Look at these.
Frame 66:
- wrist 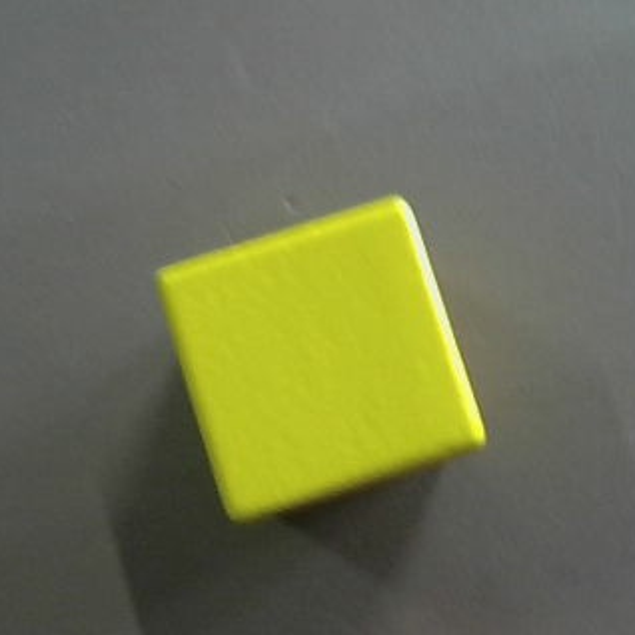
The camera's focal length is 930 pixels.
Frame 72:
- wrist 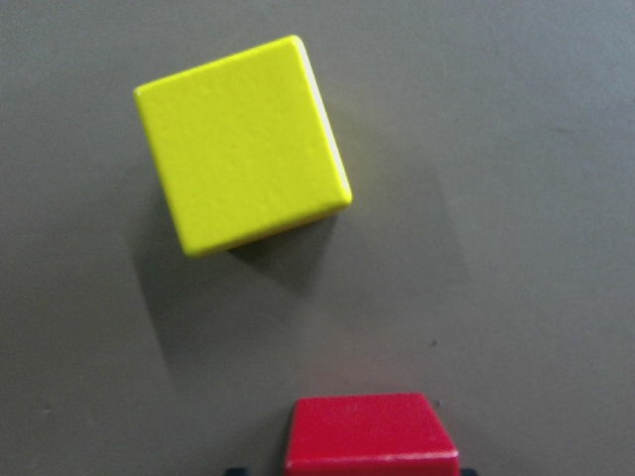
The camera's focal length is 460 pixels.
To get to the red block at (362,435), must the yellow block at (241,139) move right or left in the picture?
Right
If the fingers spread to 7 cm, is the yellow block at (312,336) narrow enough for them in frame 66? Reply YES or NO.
YES
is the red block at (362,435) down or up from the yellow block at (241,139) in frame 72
Down
